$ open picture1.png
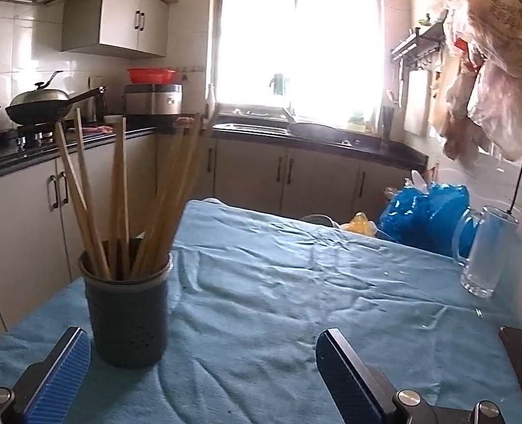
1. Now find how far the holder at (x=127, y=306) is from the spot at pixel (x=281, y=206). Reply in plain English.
My estimate is 1.44 m.
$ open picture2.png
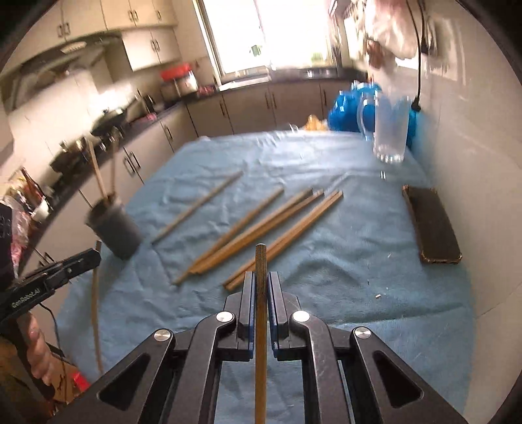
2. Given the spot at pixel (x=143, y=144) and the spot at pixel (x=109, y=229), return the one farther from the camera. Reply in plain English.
It would be the spot at pixel (x=143, y=144).
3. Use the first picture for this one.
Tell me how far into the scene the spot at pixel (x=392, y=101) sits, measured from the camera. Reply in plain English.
Maybe 1.74 m.
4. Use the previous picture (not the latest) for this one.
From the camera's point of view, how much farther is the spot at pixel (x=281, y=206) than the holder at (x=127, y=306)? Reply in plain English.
Just about 1.42 m.
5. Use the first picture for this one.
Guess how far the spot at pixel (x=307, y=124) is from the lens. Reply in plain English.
I'd estimate 1.60 m.
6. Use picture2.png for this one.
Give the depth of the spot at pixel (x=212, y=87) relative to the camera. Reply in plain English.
About 1.58 m.
